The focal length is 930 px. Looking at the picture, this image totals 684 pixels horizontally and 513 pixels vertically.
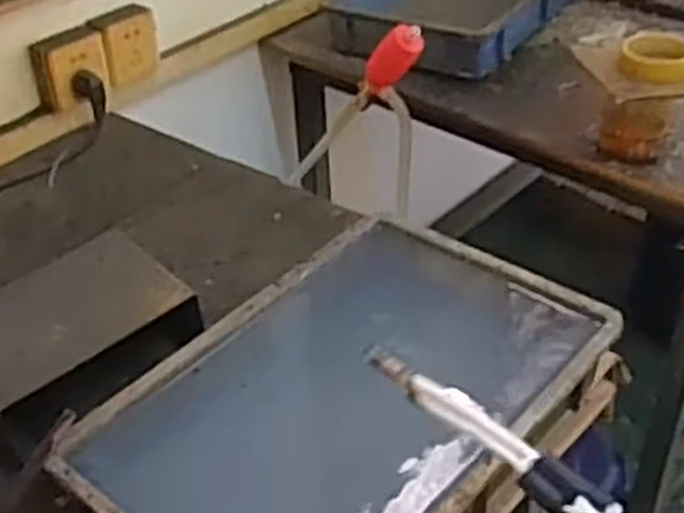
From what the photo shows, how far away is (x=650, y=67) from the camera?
1.159 m

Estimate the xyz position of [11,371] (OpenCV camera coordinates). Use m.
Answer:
(-0.294, 0.102, 0.826)

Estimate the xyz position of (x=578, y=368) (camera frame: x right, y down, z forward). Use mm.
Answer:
(201, 96, 789)

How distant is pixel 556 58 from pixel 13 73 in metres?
0.812

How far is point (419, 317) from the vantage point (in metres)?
0.861

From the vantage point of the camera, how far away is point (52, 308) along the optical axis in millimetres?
885

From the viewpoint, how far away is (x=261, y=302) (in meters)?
0.894

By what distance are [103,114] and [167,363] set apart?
22.78 inches

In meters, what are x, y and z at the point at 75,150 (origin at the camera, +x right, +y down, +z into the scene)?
(-0.364, -0.143, 1.279)

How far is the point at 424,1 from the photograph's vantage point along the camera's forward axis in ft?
5.455

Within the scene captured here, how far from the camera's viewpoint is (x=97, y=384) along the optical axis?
82.3 centimetres

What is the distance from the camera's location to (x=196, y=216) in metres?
1.158

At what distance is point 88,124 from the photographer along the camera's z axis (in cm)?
130.7

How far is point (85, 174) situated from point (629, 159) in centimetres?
72.4

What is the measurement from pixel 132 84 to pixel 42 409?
673 mm

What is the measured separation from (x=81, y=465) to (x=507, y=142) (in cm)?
80.4

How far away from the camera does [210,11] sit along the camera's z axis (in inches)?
57.01

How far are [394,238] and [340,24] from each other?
0.641 metres
